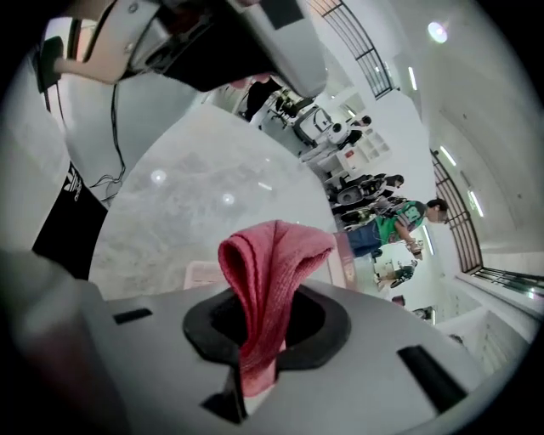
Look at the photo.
### Guess how far the calculator at <201, 274> is from the lens. (Unit: centimetres) Digits only.
14.7

### Guess how far the point at <297, 143> is from the lens. (Unit: centimetres) Digits only.
309.9

### Guess how far the point at <171, 243> is from the lens. (Unit: centimetres) Digits only.
14.7

### Guess how far the point at <283, 132> is from the lens. (Unit: centimetres) Digits only.
280.2

### Guess how far the point at <320, 273> is from the lens. (Unit: centimetres) Digits only.
34.3

### Guess how far the point at <223, 135> is from the lens. (Unit: centimetres) Digits only.
30.2

